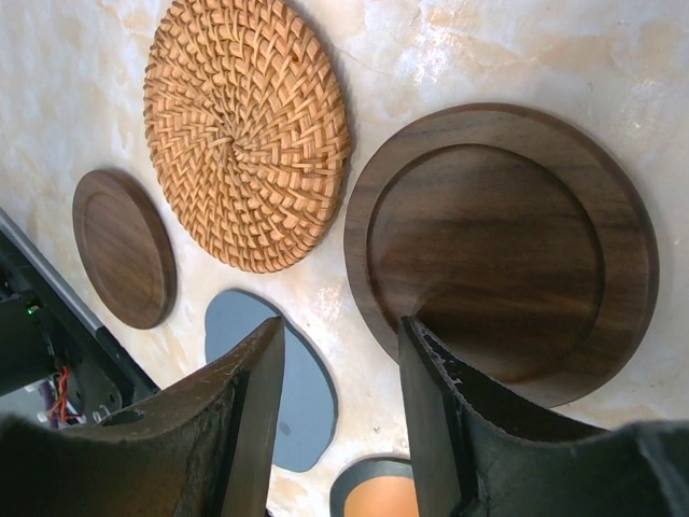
Q: Does the woven coaster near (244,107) lie on the left-hand or right-hand side of the gripper?
A: Left.
Q: Estimate the distance from the camera to the woven coaster. Measure in centimetres. Round it. Write numbers in words.
A: Seventeen centimetres.
